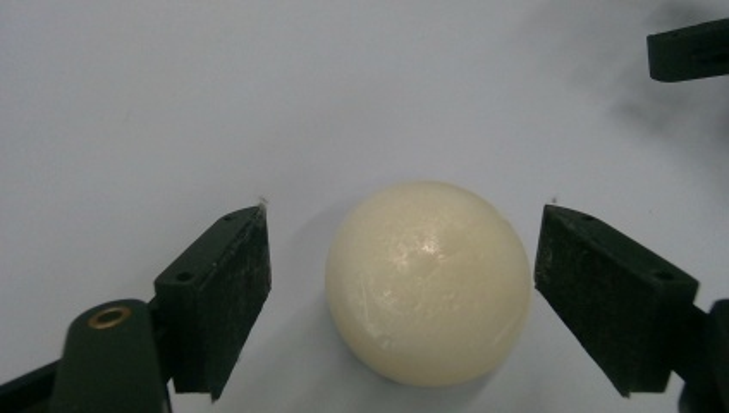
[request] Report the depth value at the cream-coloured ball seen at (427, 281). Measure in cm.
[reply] 11.0 centimeters
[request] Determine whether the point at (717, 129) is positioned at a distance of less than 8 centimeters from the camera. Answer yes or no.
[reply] No
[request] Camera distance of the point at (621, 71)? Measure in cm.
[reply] 21.4 centimeters
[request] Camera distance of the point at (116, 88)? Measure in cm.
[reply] 19.7 centimeters
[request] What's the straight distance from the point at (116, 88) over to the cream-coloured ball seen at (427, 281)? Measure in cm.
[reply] 19.3 centimeters
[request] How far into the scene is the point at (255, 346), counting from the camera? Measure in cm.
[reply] 13.3 centimeters
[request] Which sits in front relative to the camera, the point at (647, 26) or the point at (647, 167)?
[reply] The point at (647, 167)
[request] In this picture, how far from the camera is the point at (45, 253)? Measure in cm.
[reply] 14.9 centimeters
